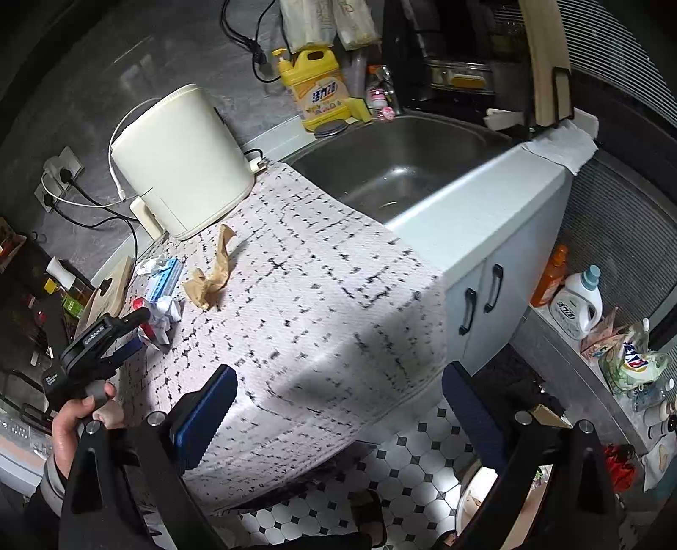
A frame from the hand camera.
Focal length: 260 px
**Estimate how far the surface at (364, 206) lies from the surface at (169, 215) in the physical scene.
(A) 64.7 cm
(B) 41.4 cm**
B

**Is the camera more than 20 cm away from the surface at (364, 206)?
(A) No
(B) Yes**
B

**Depth comparison between the surface at (493, 163) and the surface at (169, 215): which is farther?
(A) the surface at (169, 215)
(B) the surface at (493, 163)**
A

**Between the surface at (160, 165) and the surface at (493, 163), how far is it?
(A) 102.0 cm
(B) 50.6 cm**
B

**The surface at (352, 156) and the surface at (271, 281): which is further from the camera?
(A) the surface at (352, 156)
(B) the surface at (271, 281)**
A

**Which one is closer to the lens, the surface at (160, 165) or the surface at (439, 257), in this image?
(A) the surface at (439, 257)
(B) the surface at (160, 165)**
A

